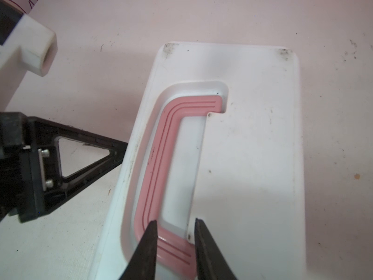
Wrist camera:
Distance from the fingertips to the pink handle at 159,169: 5.1 cm.
